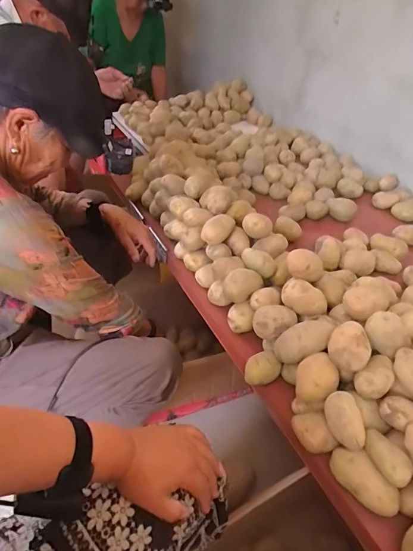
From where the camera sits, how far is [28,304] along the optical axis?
69.4 cm

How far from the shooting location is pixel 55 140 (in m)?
0.620

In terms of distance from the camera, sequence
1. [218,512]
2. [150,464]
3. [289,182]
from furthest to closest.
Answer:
[289,182] > [218,512] > [150,464]

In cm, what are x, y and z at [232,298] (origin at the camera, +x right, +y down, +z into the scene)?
(5.1, 4.4, 73.2)

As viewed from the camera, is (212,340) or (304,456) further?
(212,340)

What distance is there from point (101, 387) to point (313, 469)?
0.383 metres

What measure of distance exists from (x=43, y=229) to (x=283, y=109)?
131.2 cm

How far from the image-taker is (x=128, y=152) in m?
0.702

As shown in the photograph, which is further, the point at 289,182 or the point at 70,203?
the point at 289,182

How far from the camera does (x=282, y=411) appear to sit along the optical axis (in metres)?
0.628

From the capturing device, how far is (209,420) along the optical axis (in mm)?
1038

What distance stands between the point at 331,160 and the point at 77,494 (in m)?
1.195

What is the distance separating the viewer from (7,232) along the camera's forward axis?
0.558 m

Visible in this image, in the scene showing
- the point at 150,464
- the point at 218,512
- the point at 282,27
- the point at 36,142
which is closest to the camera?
the point at 150,464

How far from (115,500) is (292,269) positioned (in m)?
0.467

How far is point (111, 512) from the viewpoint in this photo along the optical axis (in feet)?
1.412

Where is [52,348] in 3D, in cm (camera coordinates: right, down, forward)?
(-28.6, 13.7, 71.2)

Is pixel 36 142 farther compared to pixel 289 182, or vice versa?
pixel 289 182

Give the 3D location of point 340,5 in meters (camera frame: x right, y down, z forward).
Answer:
(0.401, -0.808, 1.143)

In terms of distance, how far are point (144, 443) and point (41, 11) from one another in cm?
123.6

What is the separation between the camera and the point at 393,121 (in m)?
1.082

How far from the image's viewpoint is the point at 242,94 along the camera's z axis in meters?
1.567

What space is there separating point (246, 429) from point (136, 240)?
1.887 feet
